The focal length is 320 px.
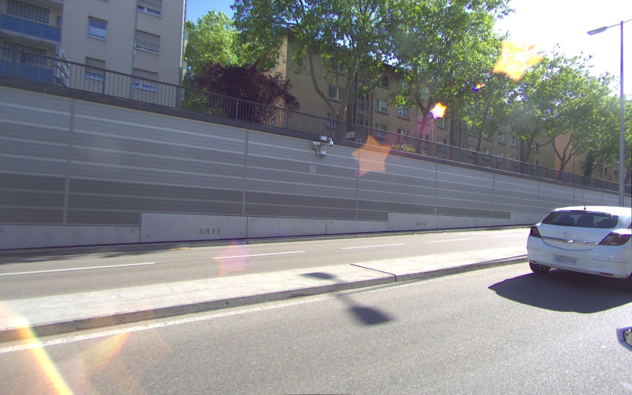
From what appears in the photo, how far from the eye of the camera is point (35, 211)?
10375mm

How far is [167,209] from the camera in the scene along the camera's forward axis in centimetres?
1232

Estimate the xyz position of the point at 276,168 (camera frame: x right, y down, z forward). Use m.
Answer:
(-1.87, -1.38, 14.61)

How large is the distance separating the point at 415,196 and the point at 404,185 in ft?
3.39

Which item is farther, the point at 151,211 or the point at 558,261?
the point at 151,211

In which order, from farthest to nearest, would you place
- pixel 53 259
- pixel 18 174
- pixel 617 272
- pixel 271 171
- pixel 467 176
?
pixel 467 176 > pixel 271 171 > pixel 18 174 > pixel 53 259 > pixel 617 272

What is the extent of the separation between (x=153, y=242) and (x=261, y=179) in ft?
16.0

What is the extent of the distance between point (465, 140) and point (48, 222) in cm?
4457

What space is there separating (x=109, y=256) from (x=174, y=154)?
4.57m

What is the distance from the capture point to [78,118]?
10.9 m

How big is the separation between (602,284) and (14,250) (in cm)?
1433

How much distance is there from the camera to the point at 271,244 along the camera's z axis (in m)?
12.4

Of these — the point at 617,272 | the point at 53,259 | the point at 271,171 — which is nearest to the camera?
the point at 617,272

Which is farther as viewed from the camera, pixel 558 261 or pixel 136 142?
pixel 136 142

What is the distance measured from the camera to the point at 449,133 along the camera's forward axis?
4185 centimetres

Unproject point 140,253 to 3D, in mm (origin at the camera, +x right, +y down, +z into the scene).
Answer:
(-5376, 1563, 9779)

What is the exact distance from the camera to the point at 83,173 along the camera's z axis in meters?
11.0

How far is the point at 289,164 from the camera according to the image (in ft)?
49.0

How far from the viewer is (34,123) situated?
10.4 metres

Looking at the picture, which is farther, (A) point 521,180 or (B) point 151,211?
(A) point 521,180

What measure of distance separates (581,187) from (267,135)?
103ft

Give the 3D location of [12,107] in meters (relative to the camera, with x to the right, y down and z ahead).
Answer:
(-9.52, -2.76, 10.08)

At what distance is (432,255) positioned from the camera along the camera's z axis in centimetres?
788
